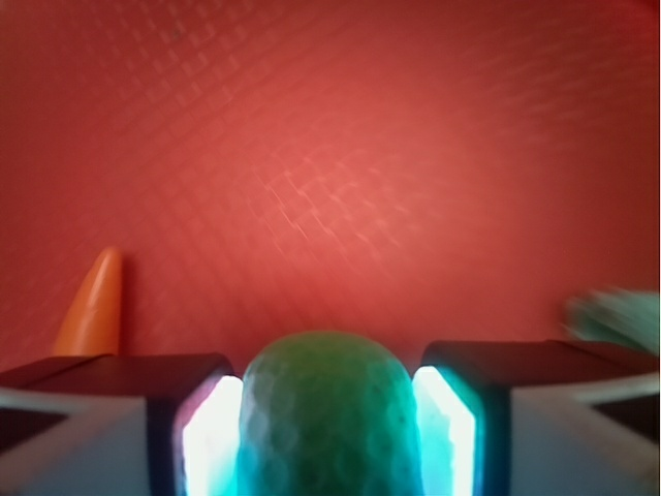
How much distance separates the camera from pixel column 169, row 245, in cm? Reply in plain English.
Estimated at 13.0cm.
How far away from the viewer does pixel column 241, row 267 sit, in cm? Reply in plain English.
I'd say 12.9cm.
How far into the scene is pixel column 65, row 92, counting from the camera, in cm? Reply in plain English.
13.1cm, roughly.
So how far away from us is pixel column 35, row 22 in this picture, in cm? Reply in plain English.
It's roughly 13.2cm from the lens.
How far off is pixel column 65, row 92 from pixel column 52, row 295, in cm? Reply in plain English.
8.3cm or so.
Quick one: depth of pixel column 186, row 92, in cm? Reply in plain English.
I'd say 13.1cm.
Given 6.4cm, is pixel column 52, row 295 nearer the camera than that?
no
